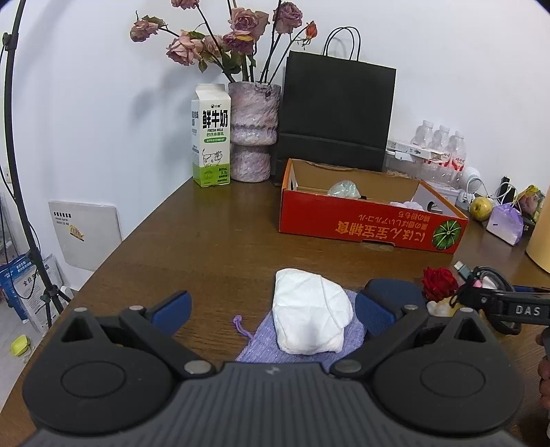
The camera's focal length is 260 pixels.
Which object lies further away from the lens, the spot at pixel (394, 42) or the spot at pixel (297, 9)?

The spot at pixel (394, 42)

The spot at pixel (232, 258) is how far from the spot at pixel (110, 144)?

0.683 m

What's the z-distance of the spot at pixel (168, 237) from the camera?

0.361 m

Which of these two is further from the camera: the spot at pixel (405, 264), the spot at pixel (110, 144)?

The spot at pixel (110, 144)

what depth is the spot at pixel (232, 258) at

0.330 m

